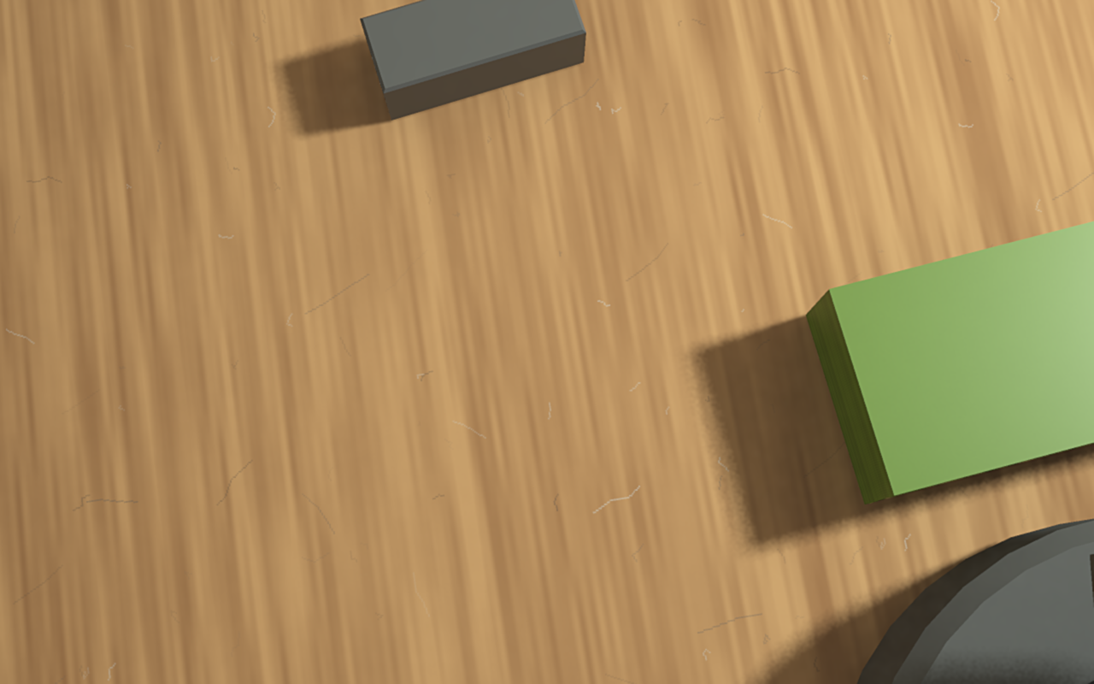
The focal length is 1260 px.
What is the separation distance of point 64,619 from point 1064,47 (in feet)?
0.929

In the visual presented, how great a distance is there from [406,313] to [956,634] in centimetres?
14.5

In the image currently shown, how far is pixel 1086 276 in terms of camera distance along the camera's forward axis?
28.5cm

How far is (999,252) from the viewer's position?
0.286 m

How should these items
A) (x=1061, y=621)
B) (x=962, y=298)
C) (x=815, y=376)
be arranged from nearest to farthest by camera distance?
1. (x=1061, y=621)
2. (x=962, y=298)
3. (x=815, y=376)

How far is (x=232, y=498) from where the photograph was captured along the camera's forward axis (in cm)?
29.9

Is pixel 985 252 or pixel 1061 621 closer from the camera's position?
pixel 1061 621

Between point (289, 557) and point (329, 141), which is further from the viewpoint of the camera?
point (329, 141)

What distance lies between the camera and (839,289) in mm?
284

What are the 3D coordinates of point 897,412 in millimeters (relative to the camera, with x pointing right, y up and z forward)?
(77, -16, 278)

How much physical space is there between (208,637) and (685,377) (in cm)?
12.7

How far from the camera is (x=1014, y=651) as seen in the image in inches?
10.19

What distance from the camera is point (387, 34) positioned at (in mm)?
303

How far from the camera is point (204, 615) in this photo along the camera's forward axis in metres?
0.294

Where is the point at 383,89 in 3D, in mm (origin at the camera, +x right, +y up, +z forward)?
(-39, 60, 301)

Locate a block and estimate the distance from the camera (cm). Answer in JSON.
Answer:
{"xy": [468, 48], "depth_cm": 30.3}

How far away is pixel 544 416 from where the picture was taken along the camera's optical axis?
11.95 inches

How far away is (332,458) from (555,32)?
115 mm
